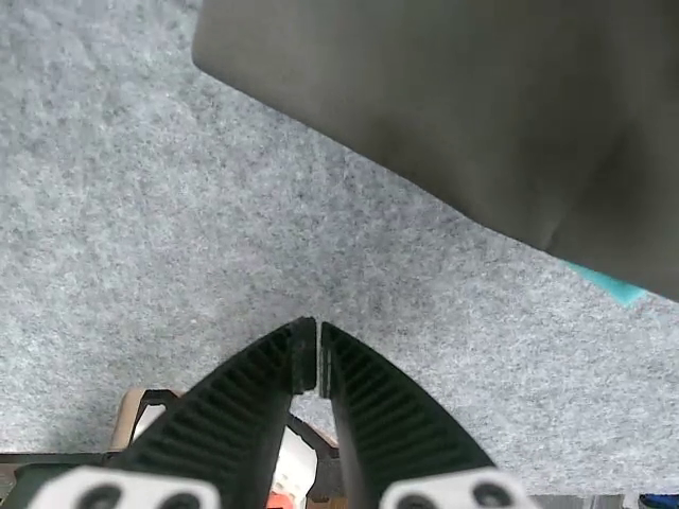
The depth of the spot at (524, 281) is 209 millimetres.
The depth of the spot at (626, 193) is 121 millimetres.
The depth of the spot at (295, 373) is 120 millimetres.
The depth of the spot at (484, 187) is 134 millimetres.
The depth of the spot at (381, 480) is 80 millimetres.
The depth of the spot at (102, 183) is 200 millimetres.
